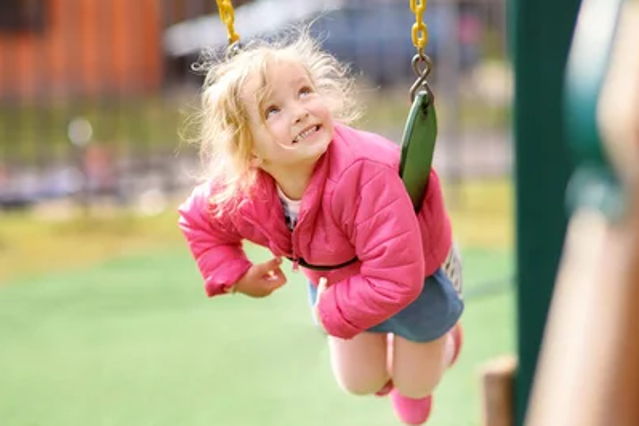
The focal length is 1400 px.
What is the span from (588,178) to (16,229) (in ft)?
26.0

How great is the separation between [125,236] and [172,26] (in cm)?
1238

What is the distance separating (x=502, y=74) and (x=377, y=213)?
65.3 feet

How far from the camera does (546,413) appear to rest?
4.81 feet

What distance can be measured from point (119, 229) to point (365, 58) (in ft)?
23.9

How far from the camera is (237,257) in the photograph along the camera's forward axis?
10.8ft

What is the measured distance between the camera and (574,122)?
1534 mm

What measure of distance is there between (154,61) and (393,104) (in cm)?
318

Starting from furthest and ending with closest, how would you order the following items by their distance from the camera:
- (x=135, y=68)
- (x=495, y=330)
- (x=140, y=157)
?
(x=135, y=68), (x=140, y=157), (x=495, y=330)

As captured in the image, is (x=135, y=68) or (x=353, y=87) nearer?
(x=353, y=87)

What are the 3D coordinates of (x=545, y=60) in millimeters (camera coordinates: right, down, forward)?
(306, -207, 1899)

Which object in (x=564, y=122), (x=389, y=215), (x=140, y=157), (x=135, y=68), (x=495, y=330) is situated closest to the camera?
(x=564, y=122)

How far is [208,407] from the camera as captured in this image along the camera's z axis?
4.90 meters

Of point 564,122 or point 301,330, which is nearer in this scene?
point 564,122

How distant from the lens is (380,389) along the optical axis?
3.56 m

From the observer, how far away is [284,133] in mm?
3032

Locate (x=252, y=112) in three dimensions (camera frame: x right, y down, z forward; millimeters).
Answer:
(-148, -220, 3076)

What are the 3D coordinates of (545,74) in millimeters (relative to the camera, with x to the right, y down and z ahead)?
(305, -187, 1894)

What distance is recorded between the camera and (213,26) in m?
17.3

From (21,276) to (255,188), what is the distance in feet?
15.6

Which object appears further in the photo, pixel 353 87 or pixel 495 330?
pixel 495 330

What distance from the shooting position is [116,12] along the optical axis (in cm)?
1753

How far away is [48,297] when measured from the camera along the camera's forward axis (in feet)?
23.3
